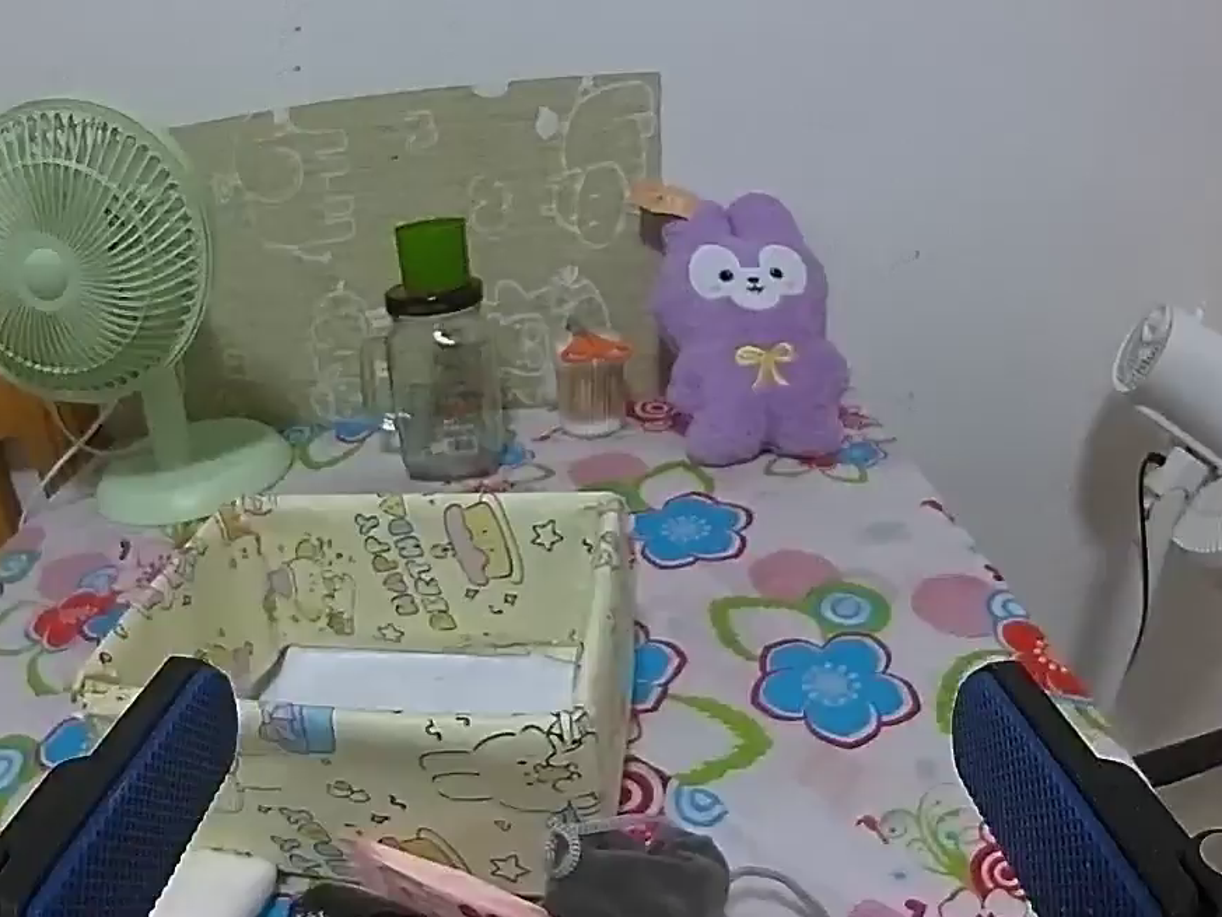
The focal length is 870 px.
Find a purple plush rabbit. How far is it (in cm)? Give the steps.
Position in the image: (759, 374)
Endpoints: (674, 343), (824, 319)
Size in the image = √((824 - 674)² + (343 - 319)²) = 152 px
True size ≈ 11.3 cm
Distance from the camera = focal length · true size / size in the image = 870 · 11.3 / 152 = 64.7 cm
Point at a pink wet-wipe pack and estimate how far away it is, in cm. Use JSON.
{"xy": [472, 910], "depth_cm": 22.0}
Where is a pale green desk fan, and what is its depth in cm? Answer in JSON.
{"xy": [76, 221], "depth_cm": 44.9}
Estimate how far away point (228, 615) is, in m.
0.363
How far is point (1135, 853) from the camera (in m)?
0.064
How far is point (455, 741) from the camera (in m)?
0.241
